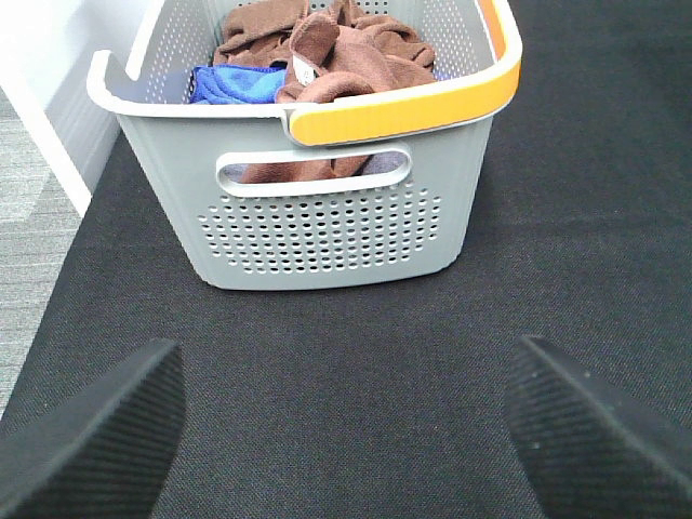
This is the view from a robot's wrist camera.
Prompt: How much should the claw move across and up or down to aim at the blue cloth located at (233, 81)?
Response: 99 mm left and 29 mm up to line up with the blue cloth located at (233, 81).

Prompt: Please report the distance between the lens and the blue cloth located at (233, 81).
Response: 508 mm from the camera.

